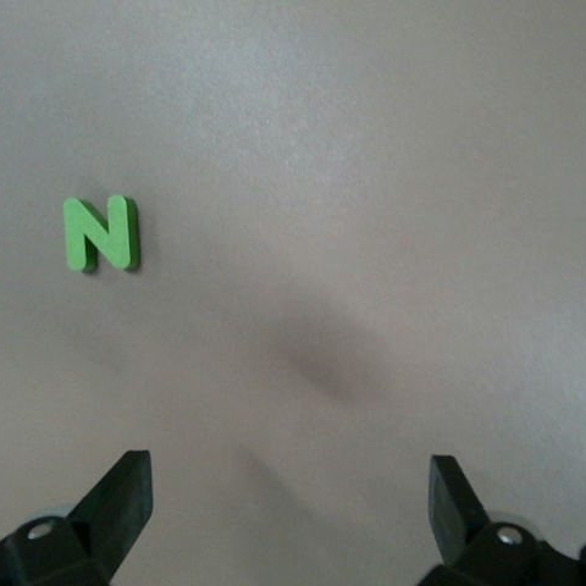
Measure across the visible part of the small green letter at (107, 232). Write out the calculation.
True span: about 3.1 cm
Edge pixels: (66, 235), (137, 231)
Span in pixels = sqrt((137 - 66)^2 + (235 - 231)^2) = 71 px
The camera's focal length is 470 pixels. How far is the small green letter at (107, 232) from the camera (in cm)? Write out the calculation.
Depth = focal length * true span / span in pixels = 470 * 3.1 / 71 = 20.5 cm
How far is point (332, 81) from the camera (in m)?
0.197
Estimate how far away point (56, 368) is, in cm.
21.8
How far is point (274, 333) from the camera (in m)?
0.208
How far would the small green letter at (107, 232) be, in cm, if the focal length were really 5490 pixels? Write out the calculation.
Depth = focal length * true span / span in pixels = 5490 * 3.1 / 71 = 239.7 cm
